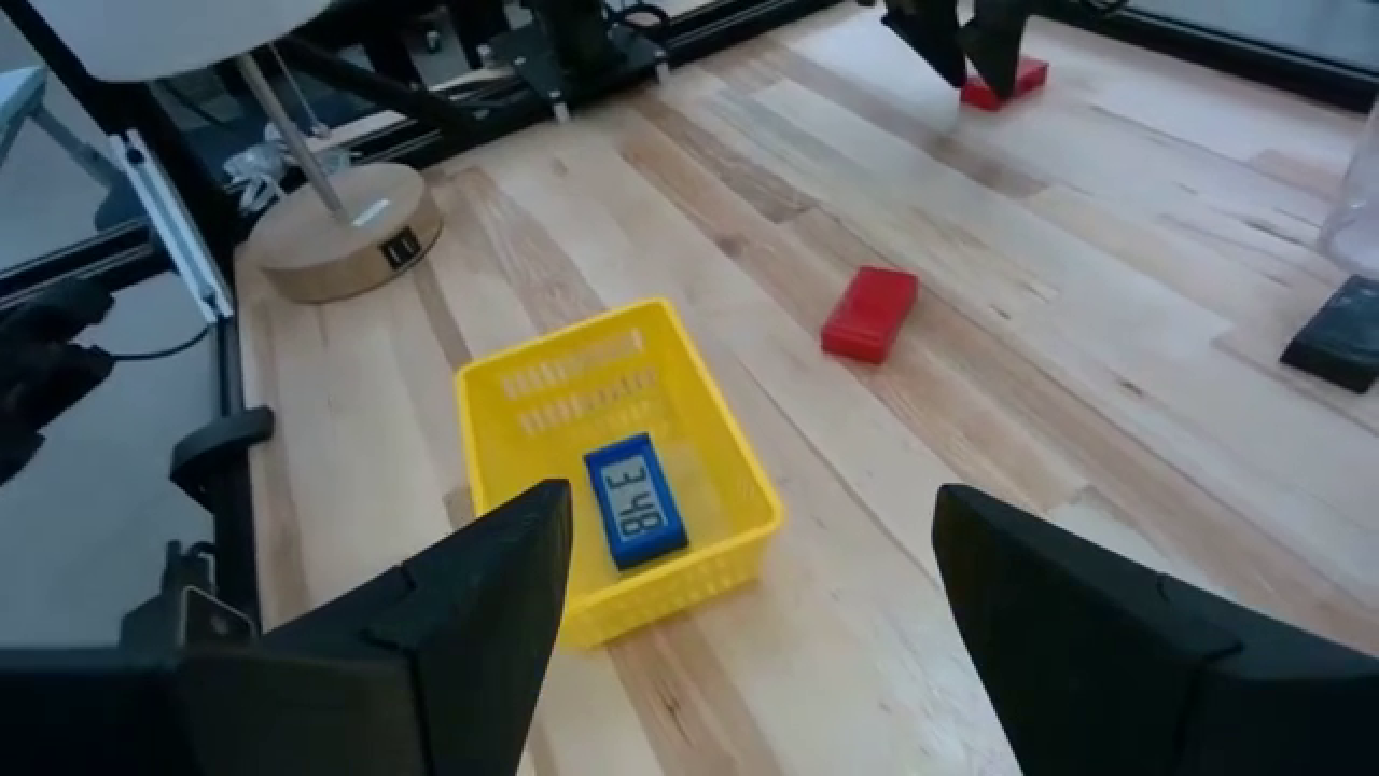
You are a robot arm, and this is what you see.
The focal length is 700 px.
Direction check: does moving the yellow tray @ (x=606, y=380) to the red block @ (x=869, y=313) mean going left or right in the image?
right

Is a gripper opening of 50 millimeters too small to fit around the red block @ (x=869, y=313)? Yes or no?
No.

